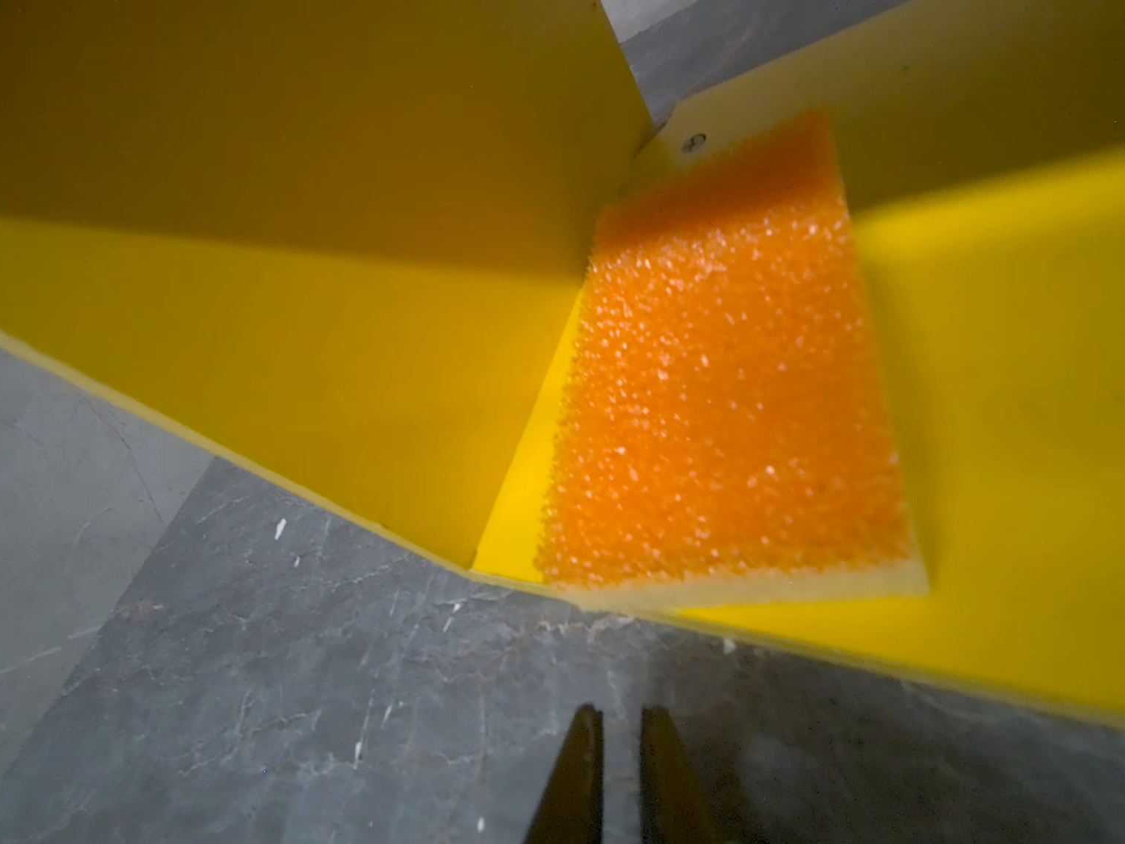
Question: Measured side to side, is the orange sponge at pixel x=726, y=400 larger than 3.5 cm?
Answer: yes

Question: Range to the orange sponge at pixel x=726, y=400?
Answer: 10.1 cm

